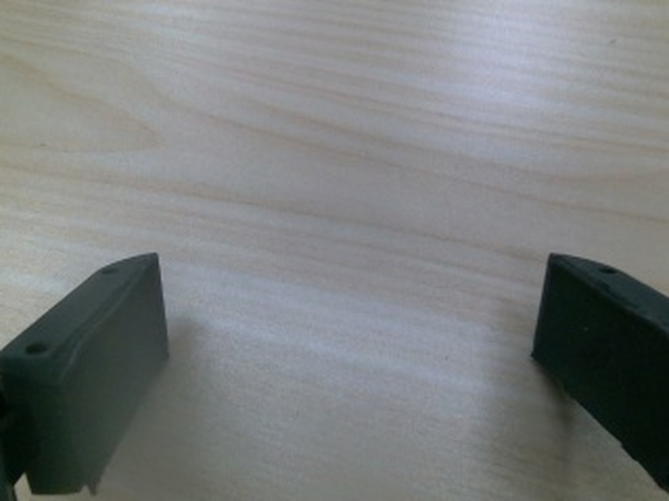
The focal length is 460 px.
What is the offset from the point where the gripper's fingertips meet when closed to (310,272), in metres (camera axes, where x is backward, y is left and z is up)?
(-0.005, 0.009, 0.001)

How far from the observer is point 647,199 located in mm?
133

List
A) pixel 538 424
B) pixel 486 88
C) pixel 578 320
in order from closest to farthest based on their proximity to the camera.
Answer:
pixel 578 320 → pixel 538 424 → pixel 486 88

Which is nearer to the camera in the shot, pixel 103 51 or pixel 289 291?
pixel 289 291

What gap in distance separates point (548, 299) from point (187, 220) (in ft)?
0.296

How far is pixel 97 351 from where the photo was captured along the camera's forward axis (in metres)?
0.064

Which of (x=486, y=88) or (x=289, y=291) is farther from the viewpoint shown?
(x=486, y=88)

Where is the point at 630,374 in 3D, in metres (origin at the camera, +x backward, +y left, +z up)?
(-0.071, -0.045, -0.019)

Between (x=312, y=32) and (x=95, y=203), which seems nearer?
(x=95, y=203)

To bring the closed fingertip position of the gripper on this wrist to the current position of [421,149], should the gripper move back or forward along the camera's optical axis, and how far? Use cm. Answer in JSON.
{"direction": "forward", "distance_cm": 2.6}

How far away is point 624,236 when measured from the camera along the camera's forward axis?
0.127 meters

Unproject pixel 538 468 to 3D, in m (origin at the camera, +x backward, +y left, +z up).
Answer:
(-0.099, -0.043, -0.047)

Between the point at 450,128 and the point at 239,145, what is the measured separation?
6.5 centimetres

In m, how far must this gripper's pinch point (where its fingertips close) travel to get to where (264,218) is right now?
0.030

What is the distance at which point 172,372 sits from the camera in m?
0.106

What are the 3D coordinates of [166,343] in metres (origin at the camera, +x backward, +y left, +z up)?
(-0.109, 0.041, -0.023)

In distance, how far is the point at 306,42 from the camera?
0.160 meters

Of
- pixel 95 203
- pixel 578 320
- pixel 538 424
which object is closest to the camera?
pixel 578 320

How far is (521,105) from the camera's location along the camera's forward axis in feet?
0.488

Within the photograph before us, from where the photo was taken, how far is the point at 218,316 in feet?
0.364

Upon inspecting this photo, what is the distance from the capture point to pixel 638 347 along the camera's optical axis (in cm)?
7.0

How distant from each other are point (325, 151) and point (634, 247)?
0.291 feet

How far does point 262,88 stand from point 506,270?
0.309 ft

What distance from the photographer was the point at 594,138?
143 millimetres

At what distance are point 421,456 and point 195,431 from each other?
4.9 cm

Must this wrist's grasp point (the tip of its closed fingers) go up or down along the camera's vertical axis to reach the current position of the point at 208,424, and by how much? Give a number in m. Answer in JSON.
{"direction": "down", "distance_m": 0.032}
